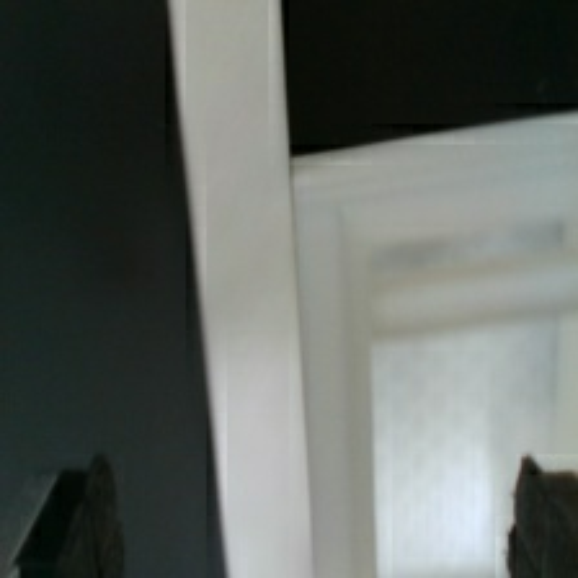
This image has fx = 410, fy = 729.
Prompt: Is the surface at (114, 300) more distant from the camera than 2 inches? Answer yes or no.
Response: yes

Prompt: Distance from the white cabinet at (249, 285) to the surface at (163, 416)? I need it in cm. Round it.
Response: 5 centimetres

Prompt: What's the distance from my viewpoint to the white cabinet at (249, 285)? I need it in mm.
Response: 97 millimetres

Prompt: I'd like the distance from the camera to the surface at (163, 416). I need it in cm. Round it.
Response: 13 centimetres

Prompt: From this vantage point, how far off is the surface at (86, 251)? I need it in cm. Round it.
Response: 12 centimetres

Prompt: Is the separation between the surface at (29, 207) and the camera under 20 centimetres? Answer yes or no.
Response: yes

